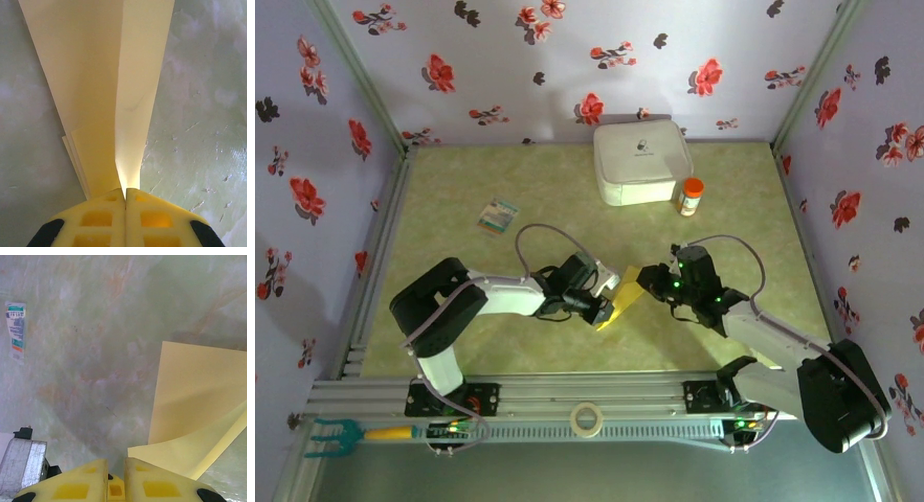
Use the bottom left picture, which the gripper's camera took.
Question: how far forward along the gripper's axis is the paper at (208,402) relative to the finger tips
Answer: 5.6 cm

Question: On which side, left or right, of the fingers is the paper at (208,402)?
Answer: right

